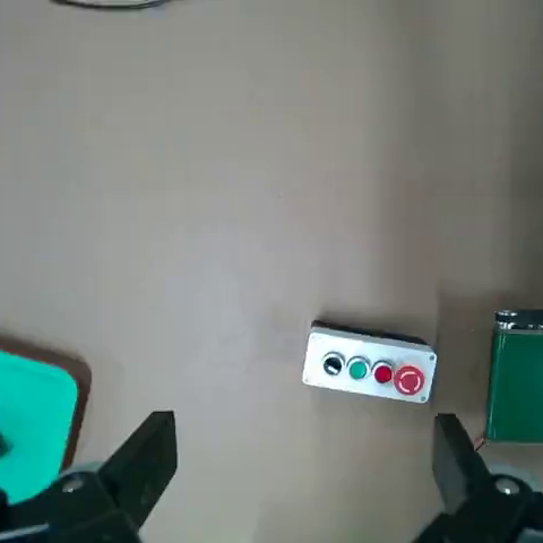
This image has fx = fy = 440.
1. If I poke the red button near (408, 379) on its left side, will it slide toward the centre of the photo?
no
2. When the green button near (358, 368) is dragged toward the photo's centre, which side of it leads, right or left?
left
